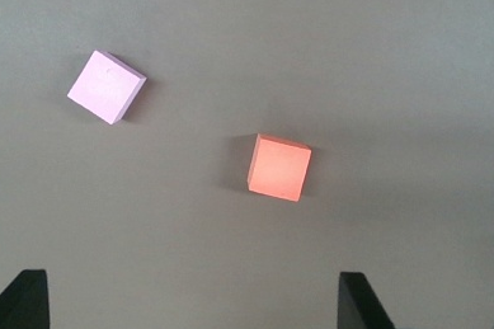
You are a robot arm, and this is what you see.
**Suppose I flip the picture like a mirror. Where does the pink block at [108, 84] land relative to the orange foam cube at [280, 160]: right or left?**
right

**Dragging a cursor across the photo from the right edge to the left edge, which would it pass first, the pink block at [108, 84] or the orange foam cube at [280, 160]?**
the orange foam cube

